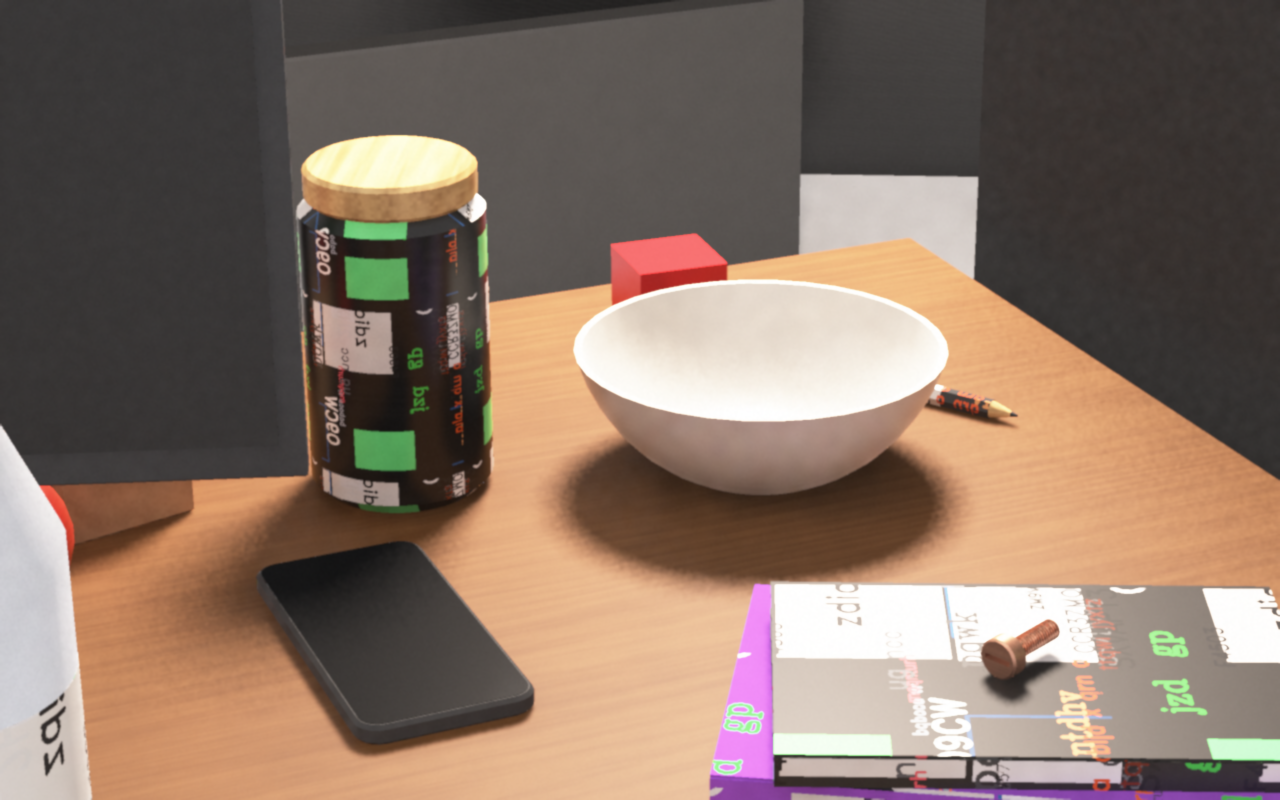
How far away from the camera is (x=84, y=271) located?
87.0 cm

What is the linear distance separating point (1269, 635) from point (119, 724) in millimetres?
413

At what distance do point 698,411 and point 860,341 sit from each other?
3.11 inches

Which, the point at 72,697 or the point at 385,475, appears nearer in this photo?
the point at 72,697

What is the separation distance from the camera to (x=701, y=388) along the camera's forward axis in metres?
1.24

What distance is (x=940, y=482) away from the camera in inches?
46.38

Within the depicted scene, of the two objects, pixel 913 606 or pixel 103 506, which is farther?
pixel 103 506

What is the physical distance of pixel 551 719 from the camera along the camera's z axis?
3.261 ft

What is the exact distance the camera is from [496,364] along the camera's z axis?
4.274 ft

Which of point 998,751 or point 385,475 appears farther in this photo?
point 385,475

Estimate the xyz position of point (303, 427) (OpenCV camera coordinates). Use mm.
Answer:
(-110, 9, 897)

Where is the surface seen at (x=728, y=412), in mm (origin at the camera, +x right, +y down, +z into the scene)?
(40, 6, 1234)

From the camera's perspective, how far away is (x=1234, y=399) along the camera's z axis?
1284 millimetres

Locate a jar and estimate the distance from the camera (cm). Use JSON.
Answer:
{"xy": [396, 323], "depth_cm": 111.4}

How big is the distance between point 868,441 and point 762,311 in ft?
0.45

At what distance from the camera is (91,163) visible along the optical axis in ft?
2.81

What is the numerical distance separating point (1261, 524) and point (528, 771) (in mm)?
354

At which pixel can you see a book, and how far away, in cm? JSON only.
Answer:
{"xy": [1045, 724], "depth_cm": 92.5}

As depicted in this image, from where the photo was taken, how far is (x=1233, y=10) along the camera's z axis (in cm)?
123.5
